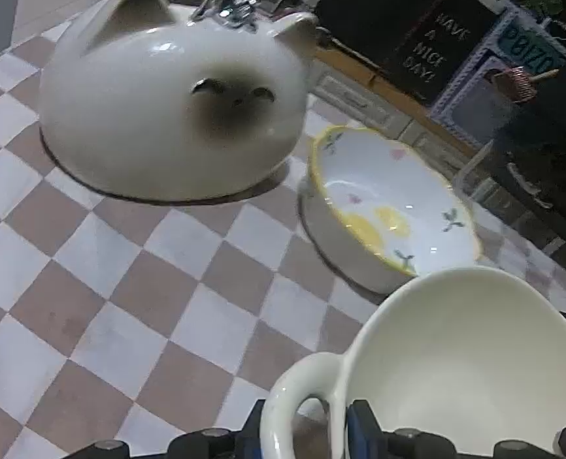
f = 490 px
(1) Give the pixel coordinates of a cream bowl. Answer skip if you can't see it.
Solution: [473, 364]
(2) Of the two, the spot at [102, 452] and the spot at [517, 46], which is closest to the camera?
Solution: The spot at [102, 452].
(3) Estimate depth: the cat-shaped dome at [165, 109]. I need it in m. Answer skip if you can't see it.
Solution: About 0.249 m.
